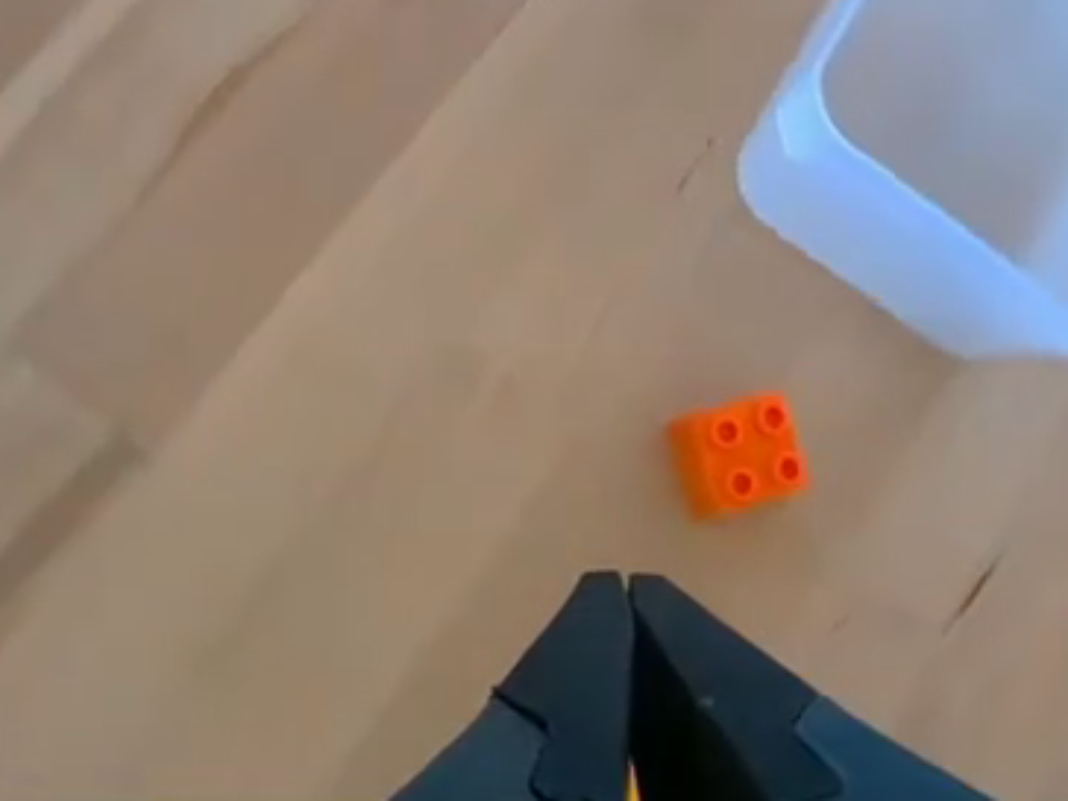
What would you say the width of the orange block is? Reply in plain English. To grasp the orange block, the gripper must open about 0.037 m.
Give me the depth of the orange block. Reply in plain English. The z-distance from the camera to the orange block is 0.285 m.
